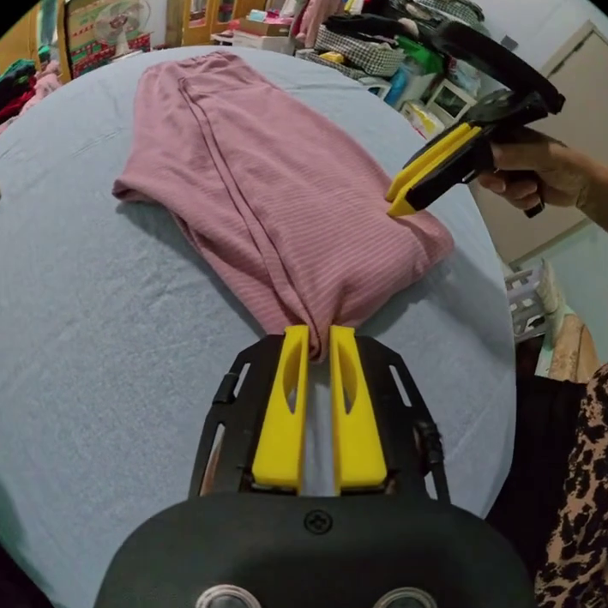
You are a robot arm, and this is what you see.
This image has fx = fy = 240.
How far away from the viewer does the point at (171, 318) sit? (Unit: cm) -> 19.6 centimeters
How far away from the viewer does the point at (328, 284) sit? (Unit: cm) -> 20.0 centimeters
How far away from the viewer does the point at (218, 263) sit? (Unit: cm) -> 21.0 centimeters
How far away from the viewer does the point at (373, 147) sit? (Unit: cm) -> 35.8 centimeters
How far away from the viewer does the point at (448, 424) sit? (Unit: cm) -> 22.4 centimeters
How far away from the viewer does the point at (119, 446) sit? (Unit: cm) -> 14.5 centimeters
